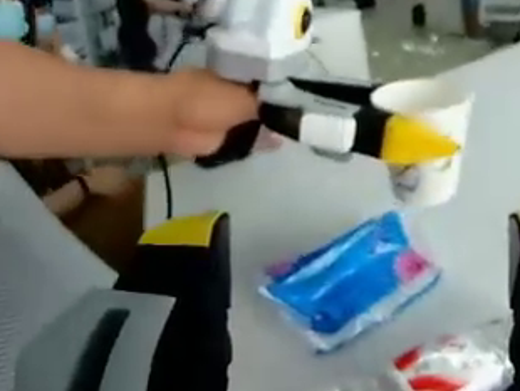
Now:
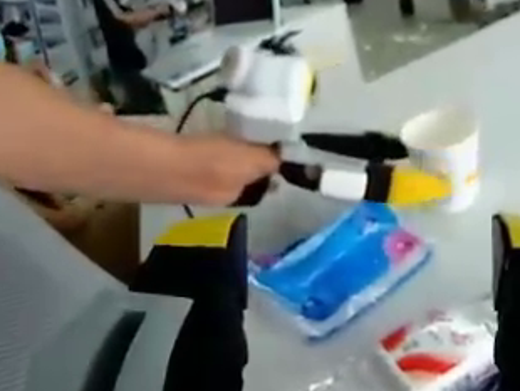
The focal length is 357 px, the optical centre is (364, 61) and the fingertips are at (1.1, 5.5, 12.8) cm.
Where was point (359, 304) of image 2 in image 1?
[367, 321]
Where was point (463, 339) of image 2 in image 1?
[472, 363]
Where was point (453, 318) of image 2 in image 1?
[464, 343]
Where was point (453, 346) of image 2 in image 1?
[462, 369]
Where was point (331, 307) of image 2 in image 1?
[339, 322]
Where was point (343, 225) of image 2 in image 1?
[355, 244]
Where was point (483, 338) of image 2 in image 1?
[491, 363]
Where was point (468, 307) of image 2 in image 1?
[478, 332]
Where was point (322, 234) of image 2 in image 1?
[336, 250]
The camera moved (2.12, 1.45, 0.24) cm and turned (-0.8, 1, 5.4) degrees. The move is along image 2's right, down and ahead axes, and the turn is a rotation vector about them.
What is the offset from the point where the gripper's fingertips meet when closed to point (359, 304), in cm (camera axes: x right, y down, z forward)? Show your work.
In image 1: (367, 321)
Lens distortion: too large to triangulate
Depth: about 22.4 cm
Right of the camera: about -0.4 cm
Down from the camera: about 18.4 cm
From the fingertips = (right, down, depth) - fingertips = (-0.4, 18.4, 22.4) - (1.1, 5.5, 12.8) = (-1.5, 12.9, 9.6) cm
Is that point where the fingertips would close? no
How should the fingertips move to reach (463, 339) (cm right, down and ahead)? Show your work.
In image 1: (472, 363)
Lens distortion: too large to triangulate
Depth: about 13.8 cm
Right of the camera: about 5.1 cm
Down from the camera: about 14.4 cm
From the fingertips = (right, down, depth) - fingertips = (5.1, 14.4, 13.8) - (1.1, 5.5, 12.8) = (4.0, 8.9, 1.0) cm
Is that point where the fingertips would close? no
